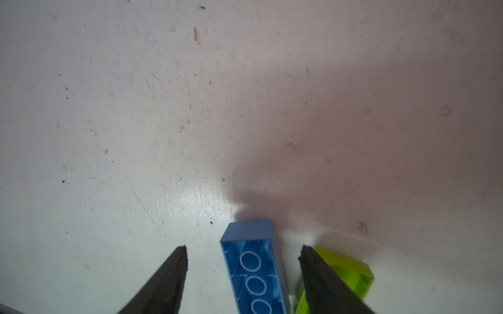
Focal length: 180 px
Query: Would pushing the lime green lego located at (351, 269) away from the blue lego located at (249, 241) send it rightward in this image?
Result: yes
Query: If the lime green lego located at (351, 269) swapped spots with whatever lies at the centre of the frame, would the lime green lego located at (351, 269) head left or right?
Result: left
